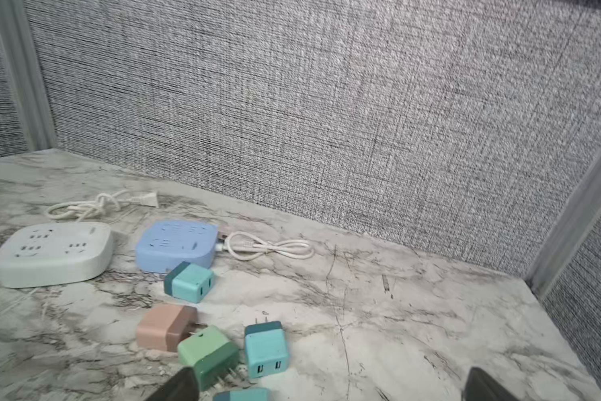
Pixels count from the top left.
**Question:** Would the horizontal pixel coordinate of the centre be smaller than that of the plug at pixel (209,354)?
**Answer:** No

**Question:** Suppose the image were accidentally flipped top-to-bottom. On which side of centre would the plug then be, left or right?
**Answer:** Left

